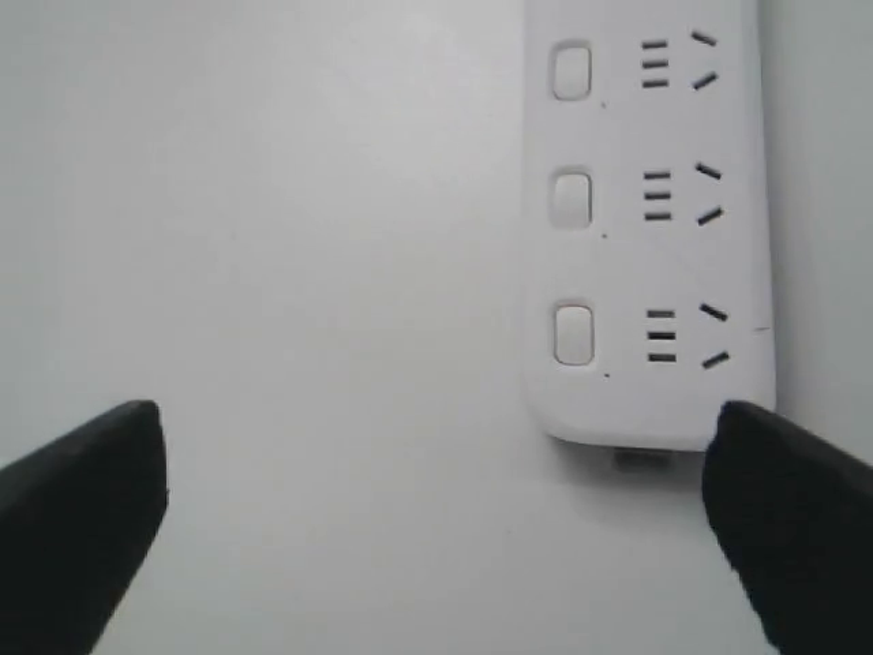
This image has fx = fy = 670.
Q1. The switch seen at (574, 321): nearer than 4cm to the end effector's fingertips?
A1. nope

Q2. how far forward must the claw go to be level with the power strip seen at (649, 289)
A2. The power strip is 8.7cm ahead.

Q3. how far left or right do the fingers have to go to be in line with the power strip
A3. For the power strip: 6.2cm right.

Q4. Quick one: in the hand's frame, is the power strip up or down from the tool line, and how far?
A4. Just 0.4cm up.

